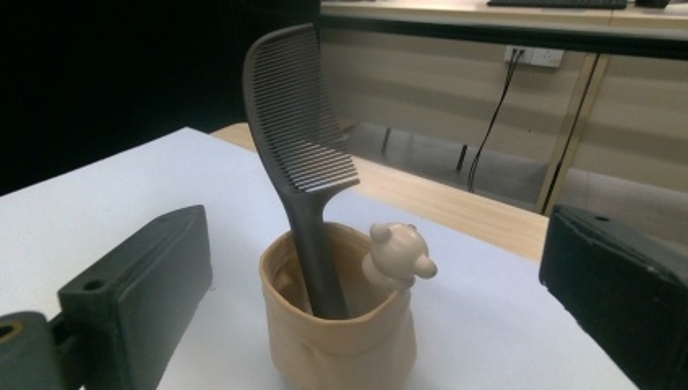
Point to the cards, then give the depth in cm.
not in this picture

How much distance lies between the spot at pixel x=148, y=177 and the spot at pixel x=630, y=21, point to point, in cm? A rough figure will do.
119 centimetres

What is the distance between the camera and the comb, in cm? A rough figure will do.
20 centimetres

